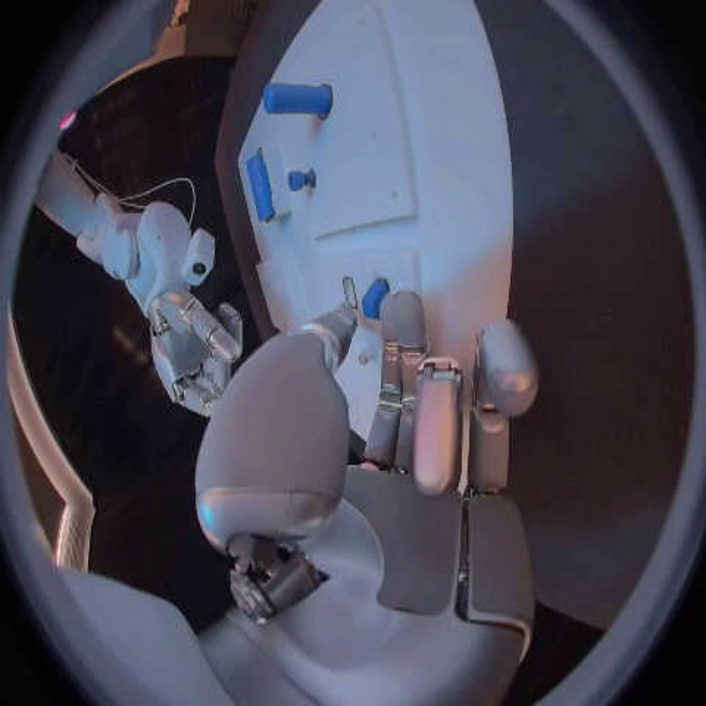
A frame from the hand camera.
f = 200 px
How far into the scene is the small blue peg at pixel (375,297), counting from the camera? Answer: Its depth is about 12.6 centimetres.
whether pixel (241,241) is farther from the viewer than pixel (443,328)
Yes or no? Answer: yes
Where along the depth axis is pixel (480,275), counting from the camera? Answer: Estimated at 8.8 centimetres.
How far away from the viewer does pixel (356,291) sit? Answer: Roughly 15.4 centimetres.
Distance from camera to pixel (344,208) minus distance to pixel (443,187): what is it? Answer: It's 4.3 centimetres deeper.
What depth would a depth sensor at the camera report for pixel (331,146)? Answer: It's 10.8 centimetres away.
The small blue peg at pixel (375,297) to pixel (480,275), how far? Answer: Somewhere around 6.4 centimetres.
